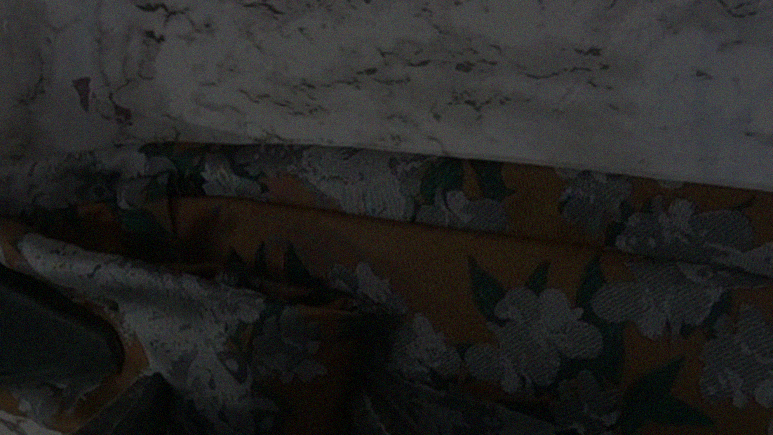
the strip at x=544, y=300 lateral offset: 49 mm right.
